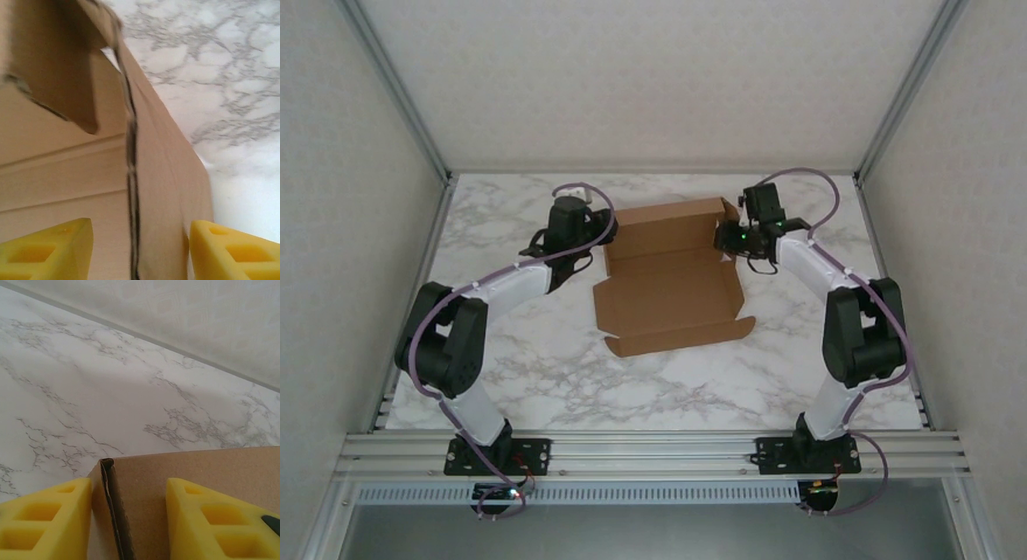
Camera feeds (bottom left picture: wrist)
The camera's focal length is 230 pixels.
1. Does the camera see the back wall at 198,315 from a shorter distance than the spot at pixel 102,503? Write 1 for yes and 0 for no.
0
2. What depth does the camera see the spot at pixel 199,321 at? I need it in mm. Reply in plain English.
The camera sees the spot at pixel 199,321 at a depth of 406 mm.
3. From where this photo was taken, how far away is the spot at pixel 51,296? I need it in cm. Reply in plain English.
The spot at pixel 51,296 has a depth from the camera of 33.1 cm.
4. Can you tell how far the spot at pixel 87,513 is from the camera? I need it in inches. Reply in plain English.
The distance between the lens and the spot at pixel 87,513 is 3.4 in.
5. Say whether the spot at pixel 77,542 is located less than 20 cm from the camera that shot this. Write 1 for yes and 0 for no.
1
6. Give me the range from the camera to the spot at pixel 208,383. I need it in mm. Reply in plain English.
From where the picture was taken, the spot at pixel 208,383 is about 434 mm away.
